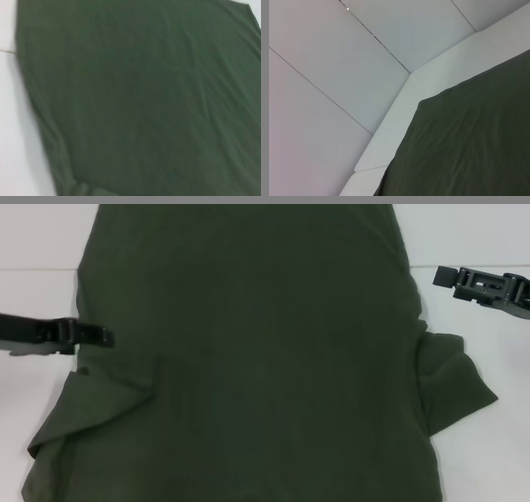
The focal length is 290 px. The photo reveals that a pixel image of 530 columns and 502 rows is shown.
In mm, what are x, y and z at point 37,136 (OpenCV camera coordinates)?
(-90, 37, 278)

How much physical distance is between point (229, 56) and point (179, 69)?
13.5 centimetres

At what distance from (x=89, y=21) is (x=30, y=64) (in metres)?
0.123

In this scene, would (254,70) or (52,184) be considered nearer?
(52,184)

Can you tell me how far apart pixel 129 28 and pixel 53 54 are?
0.143 m

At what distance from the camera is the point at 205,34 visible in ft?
1.754

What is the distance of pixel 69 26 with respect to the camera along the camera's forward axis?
38.7 cm

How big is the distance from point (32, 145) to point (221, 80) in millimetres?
316

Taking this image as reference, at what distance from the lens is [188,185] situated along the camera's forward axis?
0.321 metres

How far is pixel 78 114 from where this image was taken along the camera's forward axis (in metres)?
0.309

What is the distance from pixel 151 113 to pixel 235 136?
131mm

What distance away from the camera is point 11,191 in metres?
0.239

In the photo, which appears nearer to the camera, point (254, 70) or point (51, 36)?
point (51, 36)

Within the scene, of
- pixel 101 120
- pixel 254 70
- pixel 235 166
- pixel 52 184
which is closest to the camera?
pixel 52 184

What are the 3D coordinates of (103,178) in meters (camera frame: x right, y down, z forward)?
(-0.026, 0.078, 0.277)

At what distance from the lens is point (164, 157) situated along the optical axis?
1.079ft

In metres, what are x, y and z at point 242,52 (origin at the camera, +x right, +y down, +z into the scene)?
(0.207, -0.085, 0.552)

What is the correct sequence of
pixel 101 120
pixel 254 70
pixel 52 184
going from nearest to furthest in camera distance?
pixel 52 184 → pixel 101 120 → pixel 254 70

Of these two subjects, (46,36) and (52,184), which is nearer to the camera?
(52,184)

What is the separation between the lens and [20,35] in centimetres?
34.2

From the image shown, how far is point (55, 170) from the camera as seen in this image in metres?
0.267

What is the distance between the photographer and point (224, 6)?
0.639m

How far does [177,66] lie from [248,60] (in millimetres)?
177
